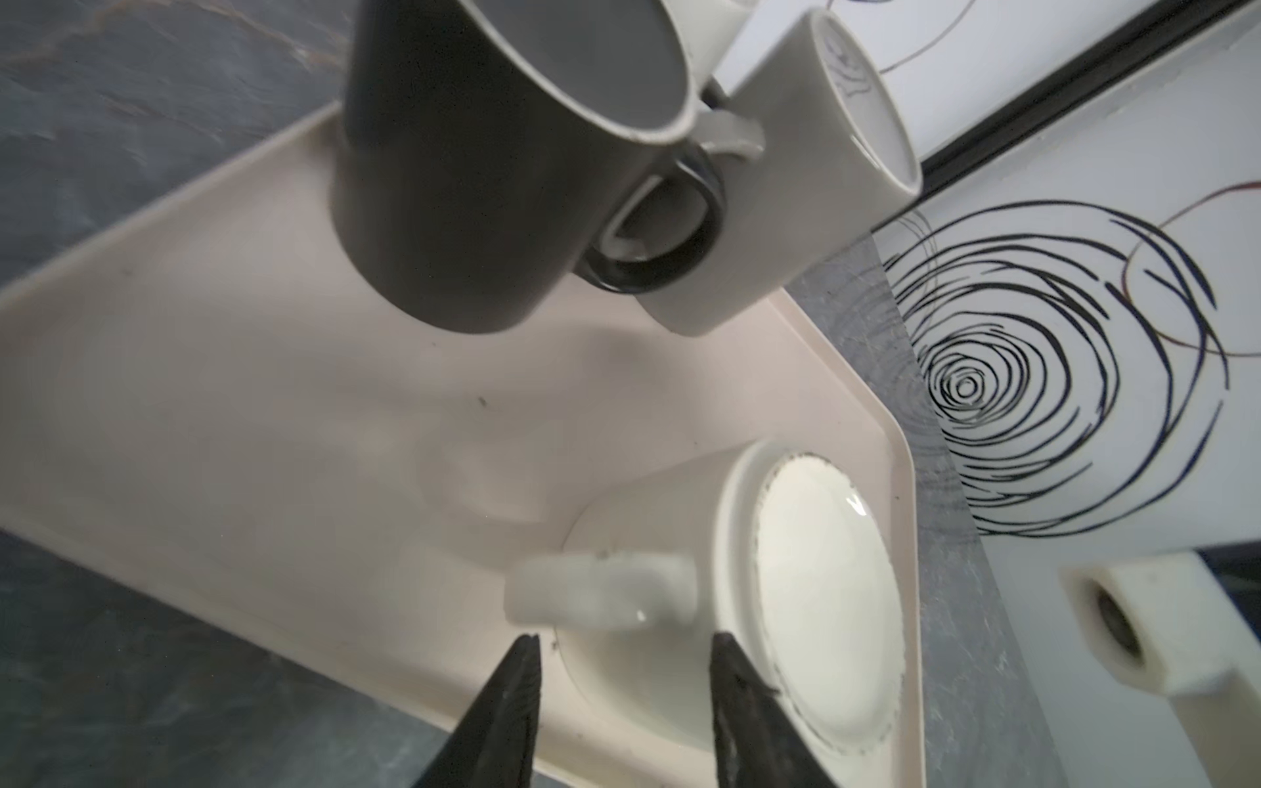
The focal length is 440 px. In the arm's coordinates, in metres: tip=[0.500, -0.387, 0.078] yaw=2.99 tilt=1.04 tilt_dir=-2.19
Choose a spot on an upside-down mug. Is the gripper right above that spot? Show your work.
Upside-down mug: at (806, 599)
Spot straight below the gripper: (500, 641)
Error right in the picture ≈ 0.046 m
Error up in the picture ≈ 0.010 m
Picture right, in the arm's axes = (cos(yaw), sin(yaw)) = (cos(2.99), sin(2.99)) = (-0.989, 0.151)
Picture up, in the arm's axes = (-sin(yaw), cos(yaw)) = (-0.151, -0.989)
Move = error right × picture right + error up × picture up = 0.046 × (-0.989, 0.151) + 0.010 × (-0.151, -0.989) = (-0.047, -0.003) m
Target = tip + move = (0.500, -0.387) + (-0.047, -0.003) = (0.453, -0.390) m
Distance to move = √((-0.047)² + (-0.003)²) = 0.047 m
Lined up (within 0.02 m)? 0.047 ≥ 0.02, so no
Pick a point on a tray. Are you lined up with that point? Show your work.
Tray: at (238, 408)
Spot straight below the gripper: (500, 641)
Error right in the picture ≈ -0.080 m
Error up in the picture ≈ 0.056 m
Picture right, in the arm's axes = (cos(yaw), sin(yaw)) = (cos(2.99), sin(2.99)) = (-0.989, 0.151)
Picture up, in the arm's axes = (-sin(yaw), cos(yaw)) = (-0.151, -0.989)
Move = error right × picture right + error up × picture up = -0.080 × (-0.989, 0.151) + 0.056 × (-0.151, -0.989) = (0.071, -0.067) m
Target = tip + move = (0.500, -0.387) + (0.071, -0.067) = (0.571, -0.454) m
Distance to move = √(0.071² + (-0.067)²) = 0.098 m
Lined up (within 0.02 m)? 0.098 ≥ 0.02, so no
